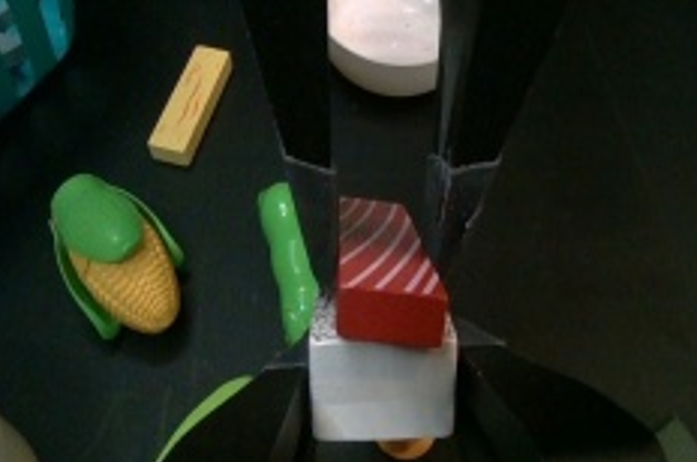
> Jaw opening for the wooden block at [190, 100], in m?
0.028 m
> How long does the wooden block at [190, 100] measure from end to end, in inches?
3.0 in
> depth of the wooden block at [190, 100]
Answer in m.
0.302 m
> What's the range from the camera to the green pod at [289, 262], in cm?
23.4 cm
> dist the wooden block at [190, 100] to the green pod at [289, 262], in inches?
5.1 in
